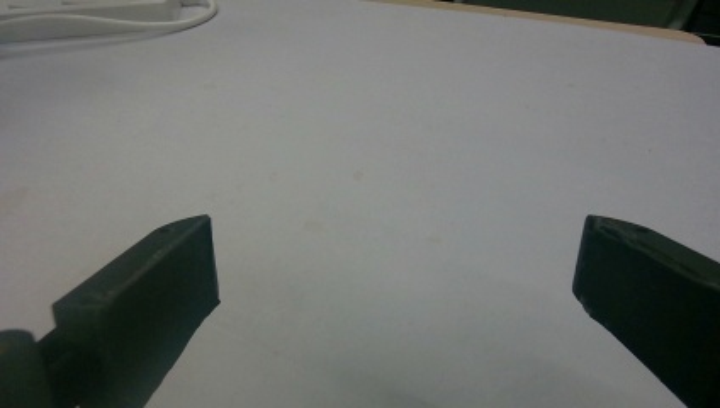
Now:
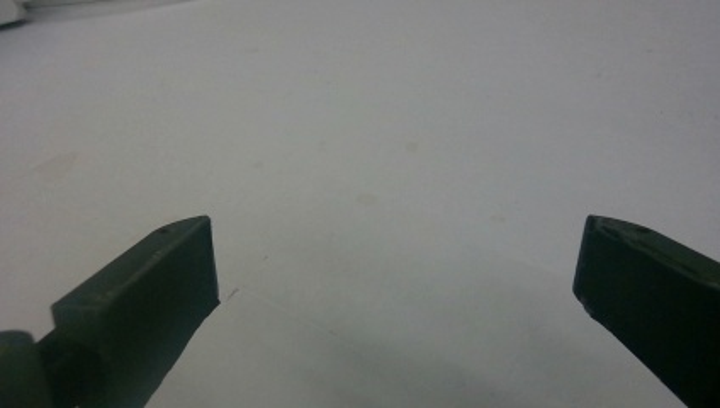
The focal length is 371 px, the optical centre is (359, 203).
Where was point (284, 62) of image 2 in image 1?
[238, 95]
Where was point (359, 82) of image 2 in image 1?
[308, 115]
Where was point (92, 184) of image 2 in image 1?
[40, 218]
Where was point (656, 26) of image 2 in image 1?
[575, 63]
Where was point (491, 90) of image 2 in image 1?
[429, 122]
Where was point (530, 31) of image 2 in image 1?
[467, 66]
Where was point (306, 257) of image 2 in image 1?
[250, 283]
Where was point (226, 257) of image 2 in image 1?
hidden
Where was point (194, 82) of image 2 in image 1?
[149, 116]
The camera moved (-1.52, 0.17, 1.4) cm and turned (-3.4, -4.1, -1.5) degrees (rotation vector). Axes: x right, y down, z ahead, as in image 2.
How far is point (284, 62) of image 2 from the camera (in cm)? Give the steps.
Match in image 1: (238, 95)
Lens distortion: small
With the camera's turn undone = (238, 95) rotated by (3.4, 4.1, 1.5) degrees = (268, 70)
Shift in x = 268 − 284 = -16 px
Pixels from centre = 268 − 359 = -91 px
Depth = (focal length × move right − pixels from centre × move ahead) / shift = (371 × (-1.52) − (-91) × 1.4) / (-16) = (-563.92 − (-127.4)) / (-16) = -436.52 / (-16) = 27.3 cm
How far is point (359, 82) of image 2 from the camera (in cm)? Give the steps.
Match in image 1: (308, 115)
Lens distortion: small
With the camera's turn undone = (308, 115) rotated by (3.4, 4.1, 1.5) degrees = (337, 91)
Shift in x = 337 − 359 = -22 px
Pixels from centre = 337 − 359 = -22 px
Depth = (focal length × move right − pixels from centre × move ahead) / shift = (371 × (-1.52) − (-22) × 1.4) / (-22) = (-563.92 − (-30.8)) / (-22) = -533.12 / (-22) = 24.2 cm
